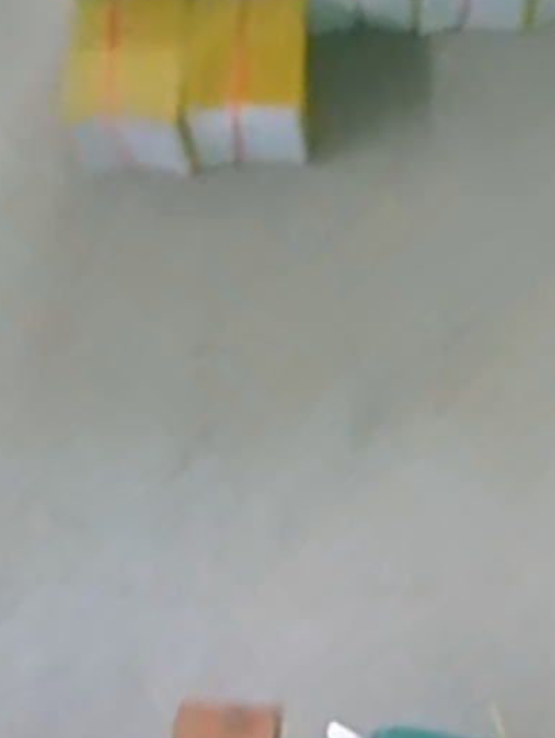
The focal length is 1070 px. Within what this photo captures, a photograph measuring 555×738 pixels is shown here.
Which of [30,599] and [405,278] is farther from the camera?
[405,278]

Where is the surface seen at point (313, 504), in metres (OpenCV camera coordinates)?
(0.047, 0.176, 1.383)

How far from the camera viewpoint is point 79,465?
4.361 feet

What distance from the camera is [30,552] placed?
129.4cm

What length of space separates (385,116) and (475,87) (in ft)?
0.47

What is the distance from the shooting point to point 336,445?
1.40 m

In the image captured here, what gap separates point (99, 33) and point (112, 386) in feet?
1.60

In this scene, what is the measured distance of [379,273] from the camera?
1.47m

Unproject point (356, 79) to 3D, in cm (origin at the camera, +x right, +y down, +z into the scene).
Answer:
(11.1, -39.5, 150.5)

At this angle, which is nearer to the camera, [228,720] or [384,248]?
[228,720]

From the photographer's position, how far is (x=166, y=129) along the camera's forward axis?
4.819 ft

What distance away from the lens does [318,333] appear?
1430 millimetres

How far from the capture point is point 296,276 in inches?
56.71

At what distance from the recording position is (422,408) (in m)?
1.42

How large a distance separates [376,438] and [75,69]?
649mm

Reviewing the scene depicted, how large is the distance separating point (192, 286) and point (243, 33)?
0.36 metres

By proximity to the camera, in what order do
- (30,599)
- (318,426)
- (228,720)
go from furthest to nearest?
(318,426) > (30,599) > (228,720)

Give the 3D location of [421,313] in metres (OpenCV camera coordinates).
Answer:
(0.198, -0.075, 1.469)

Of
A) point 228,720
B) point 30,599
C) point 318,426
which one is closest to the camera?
point 228,720

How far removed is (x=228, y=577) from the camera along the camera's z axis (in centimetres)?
133.7

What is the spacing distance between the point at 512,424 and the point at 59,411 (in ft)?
1.96

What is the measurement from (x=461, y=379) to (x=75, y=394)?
51.3cm
